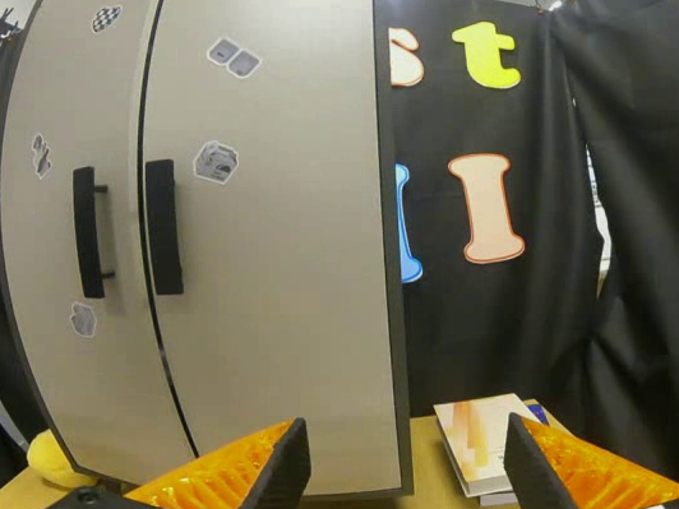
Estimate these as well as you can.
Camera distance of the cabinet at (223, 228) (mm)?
about 363 mm
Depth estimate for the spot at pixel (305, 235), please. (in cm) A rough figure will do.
about 38 cm
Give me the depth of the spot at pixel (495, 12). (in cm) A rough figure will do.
about 103 cm
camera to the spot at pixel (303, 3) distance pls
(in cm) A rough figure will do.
about 35 cm
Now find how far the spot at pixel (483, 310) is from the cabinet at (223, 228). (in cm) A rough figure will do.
about 78 cm
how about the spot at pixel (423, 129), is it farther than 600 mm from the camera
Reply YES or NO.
YES
